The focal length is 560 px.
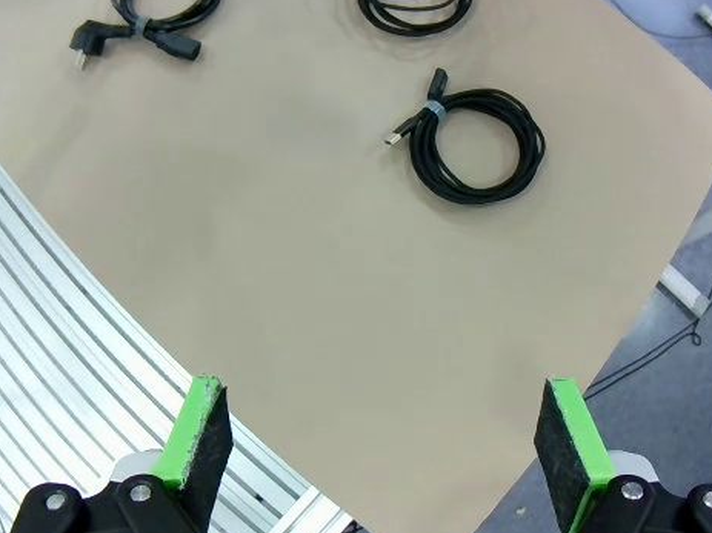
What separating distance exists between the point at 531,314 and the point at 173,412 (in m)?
0.41

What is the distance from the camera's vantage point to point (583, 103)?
0.53 metres

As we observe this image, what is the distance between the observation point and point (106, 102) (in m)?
0.52

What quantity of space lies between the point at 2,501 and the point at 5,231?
35.7 centimetres

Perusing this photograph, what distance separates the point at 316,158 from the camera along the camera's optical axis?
50.8 cm

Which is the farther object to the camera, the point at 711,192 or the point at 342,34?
the point at 711,192

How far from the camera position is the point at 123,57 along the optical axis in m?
0.53

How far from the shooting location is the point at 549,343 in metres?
0.48

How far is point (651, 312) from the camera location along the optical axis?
142.2 centimetres

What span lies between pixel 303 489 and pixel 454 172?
377 millimetres

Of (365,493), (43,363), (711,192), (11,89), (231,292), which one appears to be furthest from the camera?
(711,192)

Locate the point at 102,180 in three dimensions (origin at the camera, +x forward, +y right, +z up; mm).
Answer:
(501, -248, 83)

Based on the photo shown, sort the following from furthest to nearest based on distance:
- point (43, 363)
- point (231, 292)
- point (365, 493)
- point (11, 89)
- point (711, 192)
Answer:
point (711, 192)
point (43, 363)
point (11, 89)
point (231, 292)
point (365, 493)

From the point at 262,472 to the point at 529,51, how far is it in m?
0.54

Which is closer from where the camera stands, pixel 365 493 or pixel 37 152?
pixel 365 493

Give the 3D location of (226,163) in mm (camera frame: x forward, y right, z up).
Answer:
(506, -121, 96)

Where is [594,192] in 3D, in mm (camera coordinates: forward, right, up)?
(508, 233, 71)

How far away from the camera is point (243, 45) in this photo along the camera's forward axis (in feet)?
1.75

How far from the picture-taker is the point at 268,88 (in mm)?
523

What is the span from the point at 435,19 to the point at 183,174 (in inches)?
12.03

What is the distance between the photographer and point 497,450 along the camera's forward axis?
0.46m

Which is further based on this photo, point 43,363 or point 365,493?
point 43,363

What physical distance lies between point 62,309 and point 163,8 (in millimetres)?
378
